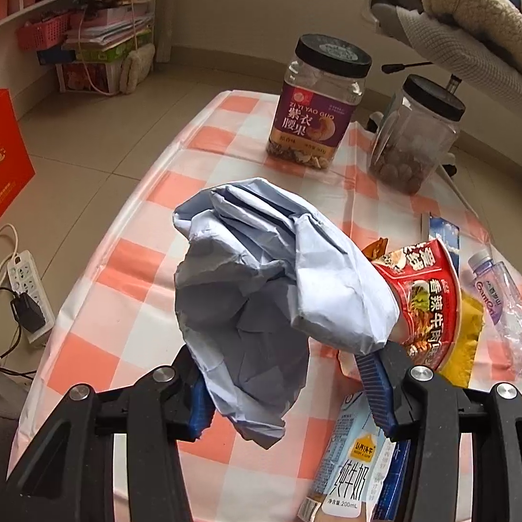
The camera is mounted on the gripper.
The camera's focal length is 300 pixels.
### Would rotating the camera to the right push the milk carton at (350, 470) further from the centre of view?
no

### Does the milk carton at (350, 470) come before or after the image centre in a right-to-left scan?
before

